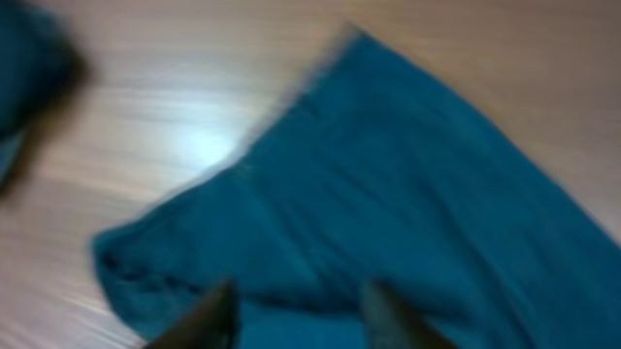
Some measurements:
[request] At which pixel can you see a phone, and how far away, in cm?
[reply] can't see any phone
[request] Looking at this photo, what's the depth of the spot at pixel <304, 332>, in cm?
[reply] approx. 32.5 centimeters
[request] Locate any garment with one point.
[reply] <388, 174>
